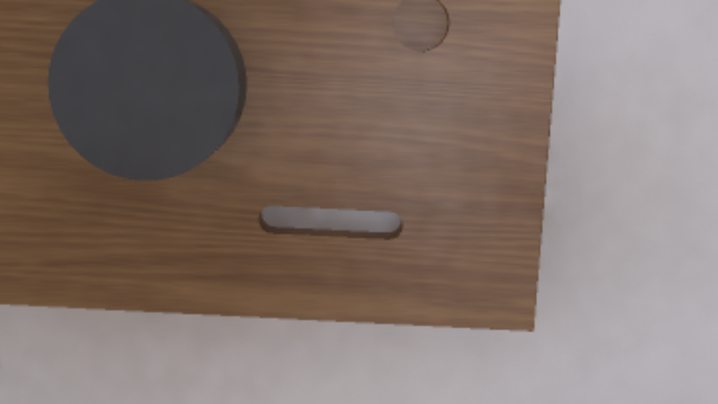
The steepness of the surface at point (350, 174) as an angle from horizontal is 0 degrees.
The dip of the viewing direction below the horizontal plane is 80 degrees.
